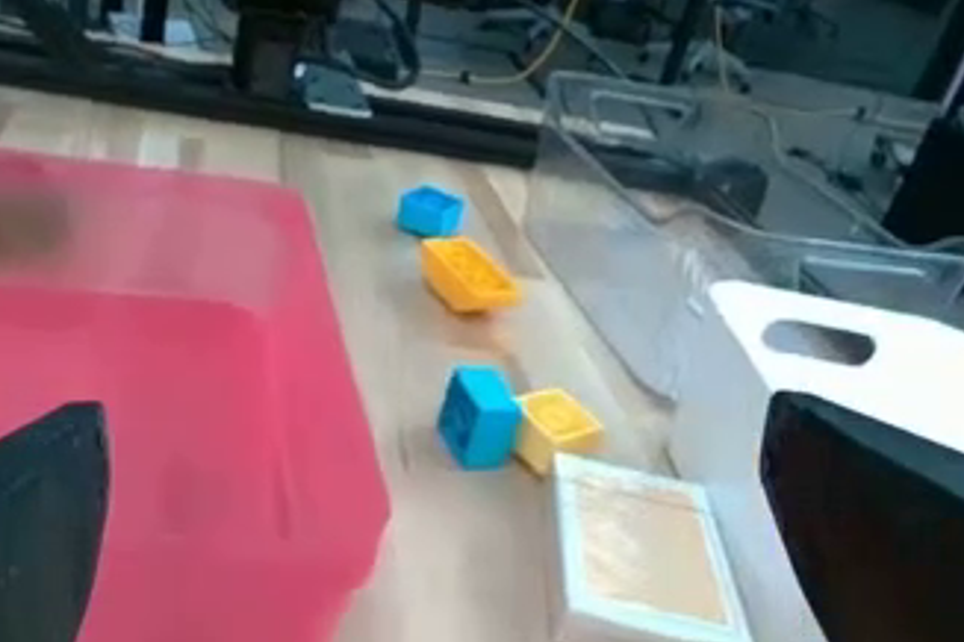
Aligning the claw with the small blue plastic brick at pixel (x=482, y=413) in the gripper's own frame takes 3.6 cm right and 13.6 cm down.
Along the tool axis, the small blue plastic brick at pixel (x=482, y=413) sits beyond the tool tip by 26.4 cm.
